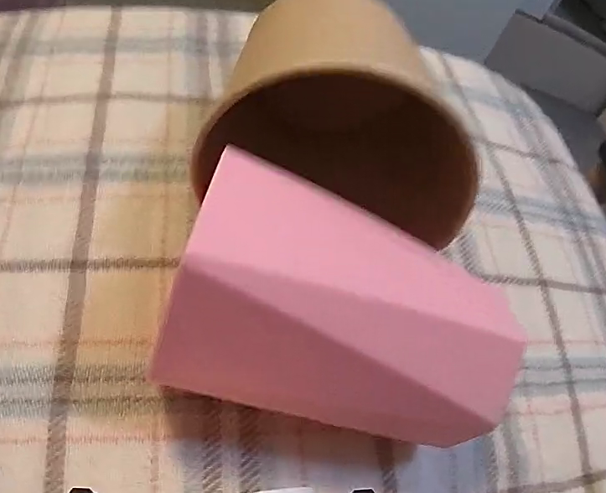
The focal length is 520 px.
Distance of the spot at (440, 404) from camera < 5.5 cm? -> no
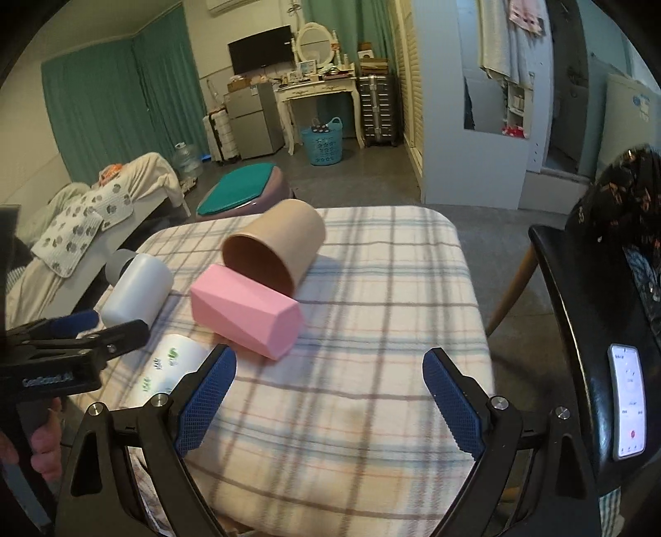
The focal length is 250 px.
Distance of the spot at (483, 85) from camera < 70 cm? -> no
